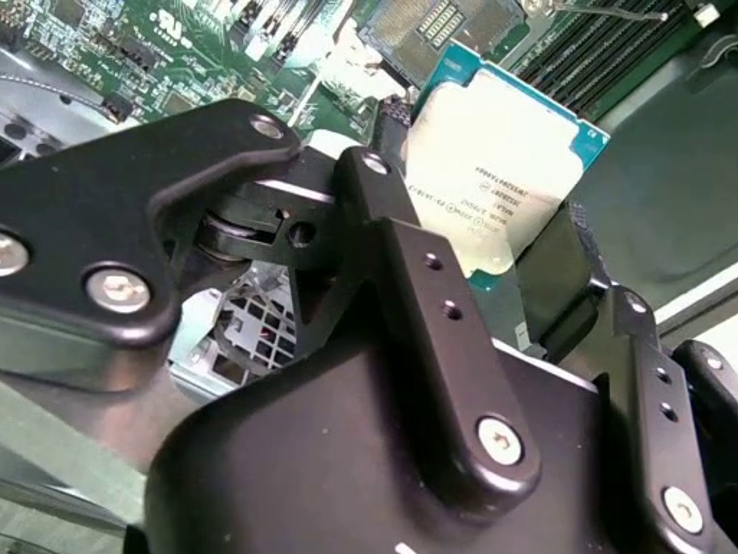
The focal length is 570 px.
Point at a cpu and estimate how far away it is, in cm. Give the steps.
Location: (498, 151)
Edges: (413, 126), (552, 213)
Size in the image = sqrt((552 - 413)^2 + (213 - 126)^2) = 164 px
True size: about 4.6 cm
Depth = focal length * true size / size in the image = 570 * 4.6 / 164 = 16.0 cm
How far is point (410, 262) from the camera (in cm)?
9.1
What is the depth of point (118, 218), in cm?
7.8
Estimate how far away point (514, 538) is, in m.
0.074
